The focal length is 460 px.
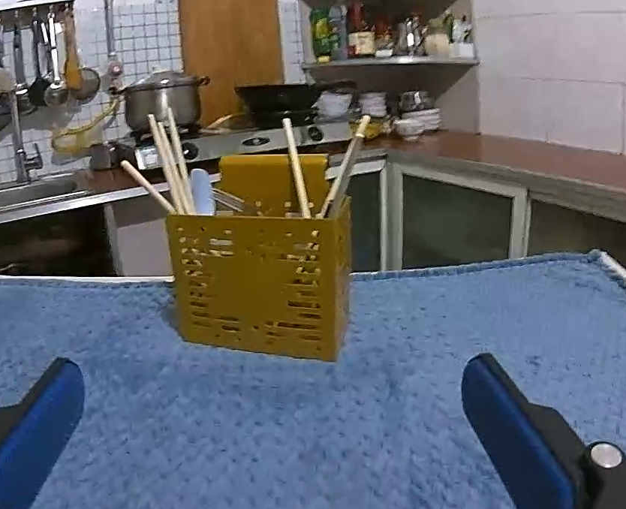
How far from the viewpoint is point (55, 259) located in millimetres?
1130

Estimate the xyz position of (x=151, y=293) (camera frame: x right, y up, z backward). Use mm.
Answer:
(-194, -48, -534)

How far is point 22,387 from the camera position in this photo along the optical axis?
0.34 m

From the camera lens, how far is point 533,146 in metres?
1.48

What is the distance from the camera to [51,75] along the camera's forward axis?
1292 millimetres

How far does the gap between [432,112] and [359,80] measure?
1.189 ft

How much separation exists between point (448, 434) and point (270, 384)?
5.88 inches

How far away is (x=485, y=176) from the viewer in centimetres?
119.8

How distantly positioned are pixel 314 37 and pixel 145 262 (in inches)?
49.24

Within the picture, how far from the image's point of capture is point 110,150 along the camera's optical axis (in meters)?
1.44

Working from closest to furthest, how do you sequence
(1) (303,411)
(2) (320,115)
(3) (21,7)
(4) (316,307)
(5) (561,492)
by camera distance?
(5) (561,492) < (1) (303,411) < (4) (316,307) < (3) (21,7) < (2) (320,115)

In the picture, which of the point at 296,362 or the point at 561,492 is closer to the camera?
the point at 561,492

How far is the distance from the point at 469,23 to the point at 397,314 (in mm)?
1690

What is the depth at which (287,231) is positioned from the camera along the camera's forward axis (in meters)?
0.37

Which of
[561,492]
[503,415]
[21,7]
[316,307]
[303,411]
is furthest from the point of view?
[21,7]

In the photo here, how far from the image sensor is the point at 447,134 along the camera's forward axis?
1.81m

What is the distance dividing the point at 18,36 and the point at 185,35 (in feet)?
2.10

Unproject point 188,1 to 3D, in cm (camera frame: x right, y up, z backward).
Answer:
(-46.8, 97.2, -154.5)

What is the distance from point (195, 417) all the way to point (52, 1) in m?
1.54

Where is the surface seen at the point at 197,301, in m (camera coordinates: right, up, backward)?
(-0.106, -0.044, -0.415)

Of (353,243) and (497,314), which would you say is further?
(353,243)

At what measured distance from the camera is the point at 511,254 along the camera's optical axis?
1183 millimetres

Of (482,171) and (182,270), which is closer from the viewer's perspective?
(182,270)
